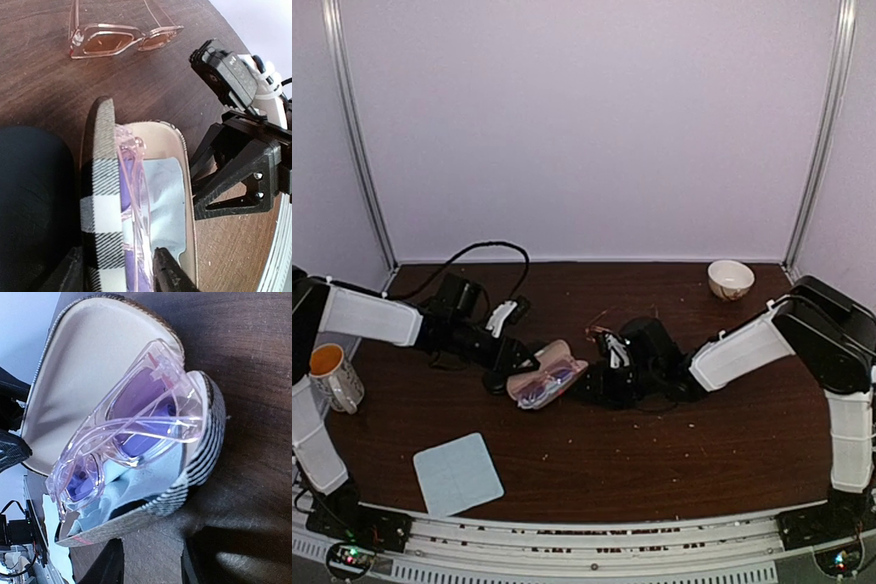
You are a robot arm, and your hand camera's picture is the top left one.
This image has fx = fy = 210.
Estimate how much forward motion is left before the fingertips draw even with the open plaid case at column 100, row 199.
0.006 m.
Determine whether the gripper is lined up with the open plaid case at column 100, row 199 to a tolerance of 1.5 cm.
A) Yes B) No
B
